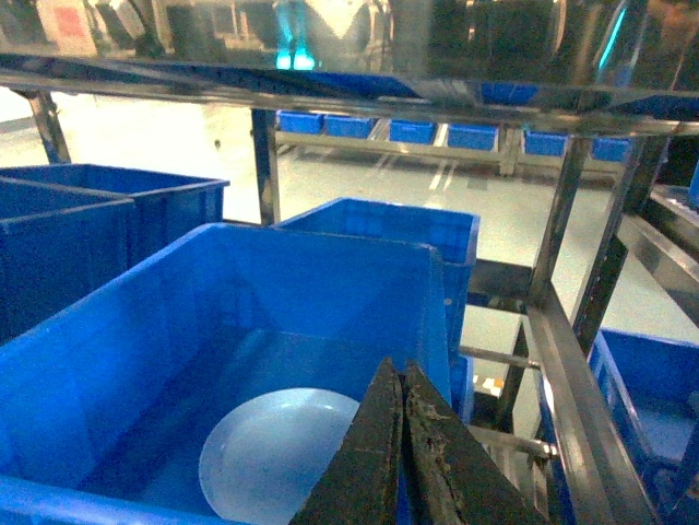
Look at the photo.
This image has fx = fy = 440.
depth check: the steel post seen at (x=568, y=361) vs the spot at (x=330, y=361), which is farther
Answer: The steel post seen at (x=568, y=361).
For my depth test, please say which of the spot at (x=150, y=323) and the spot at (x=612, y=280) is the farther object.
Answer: The spot at (x=612, y=280).
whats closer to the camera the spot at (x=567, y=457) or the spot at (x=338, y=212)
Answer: The spot at (x=567, y=457).
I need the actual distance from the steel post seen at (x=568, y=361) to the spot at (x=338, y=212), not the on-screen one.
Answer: About 56.2 centimetres.
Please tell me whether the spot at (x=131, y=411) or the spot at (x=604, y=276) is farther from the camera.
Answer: The spot at (x=604, y=276).
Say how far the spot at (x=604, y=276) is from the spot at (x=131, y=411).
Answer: About 84.9 centimetres.
